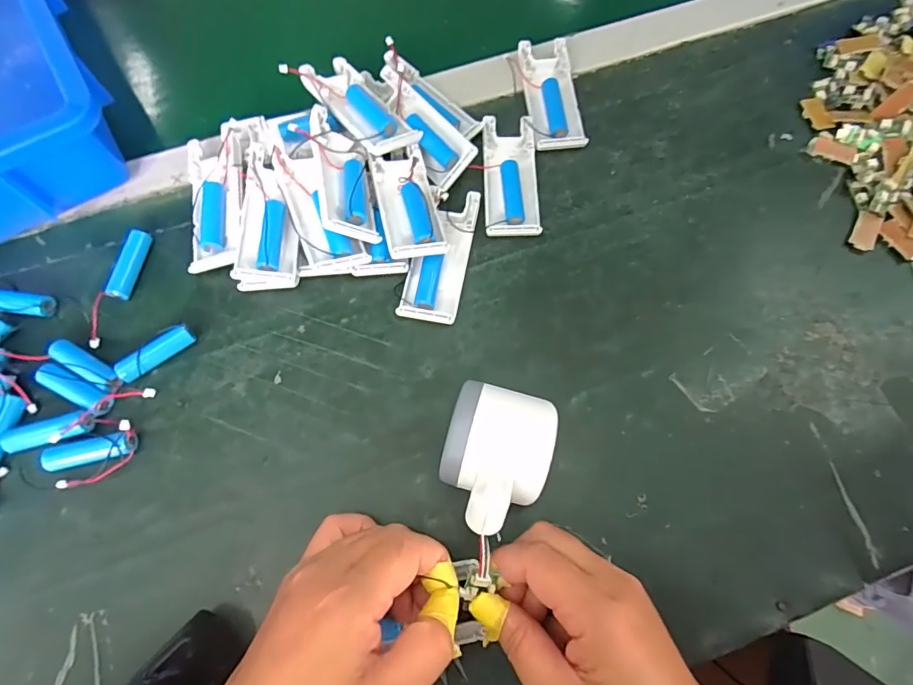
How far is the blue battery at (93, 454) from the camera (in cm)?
28.9
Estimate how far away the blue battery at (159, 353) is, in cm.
31.0
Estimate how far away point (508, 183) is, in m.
0.355
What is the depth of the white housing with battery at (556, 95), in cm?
38.4
